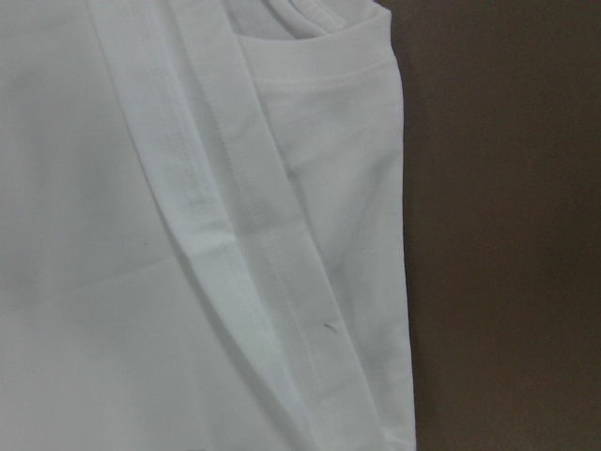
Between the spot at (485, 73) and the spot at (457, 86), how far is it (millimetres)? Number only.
15
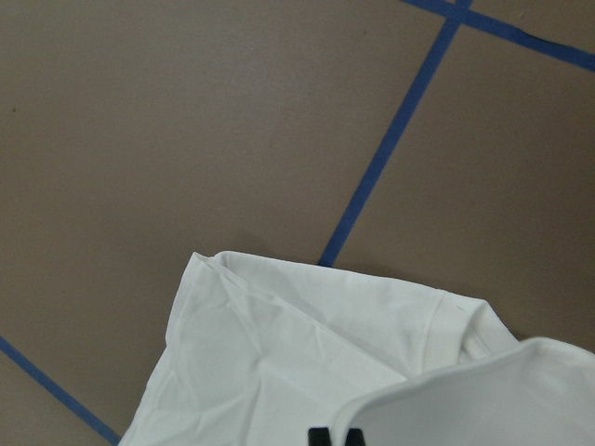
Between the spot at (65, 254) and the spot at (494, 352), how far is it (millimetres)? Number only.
340
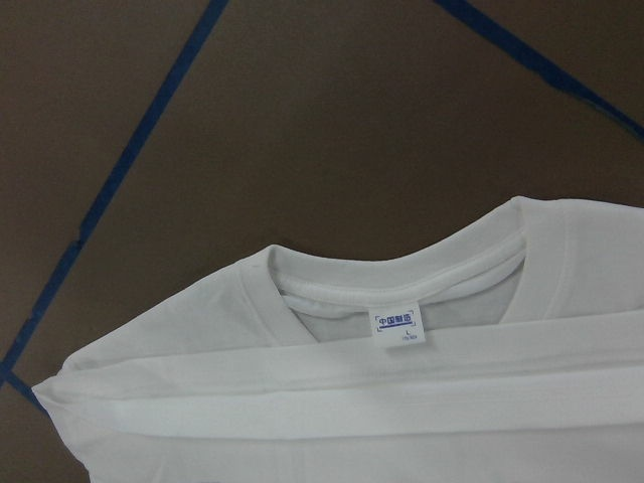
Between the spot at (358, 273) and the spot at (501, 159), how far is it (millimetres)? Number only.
106
